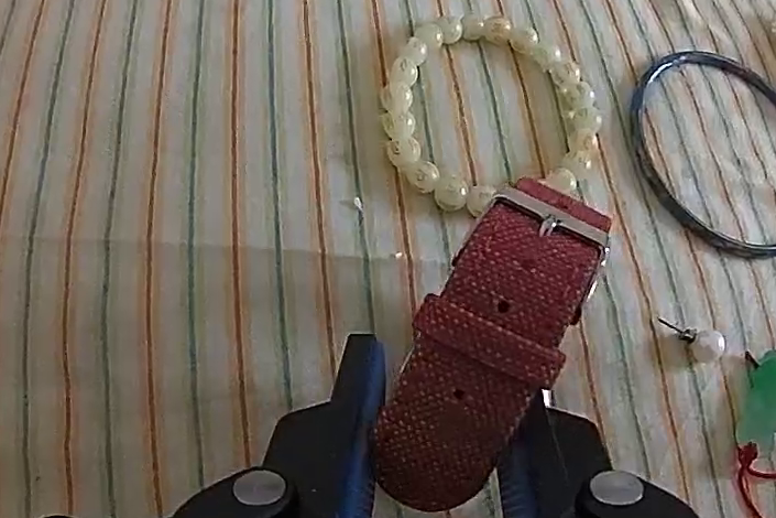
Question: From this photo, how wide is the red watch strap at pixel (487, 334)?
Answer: About 2.1 cm.

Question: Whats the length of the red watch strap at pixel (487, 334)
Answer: About 5.3 cm.

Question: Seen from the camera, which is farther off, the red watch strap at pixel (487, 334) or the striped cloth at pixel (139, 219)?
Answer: The striped cloth.

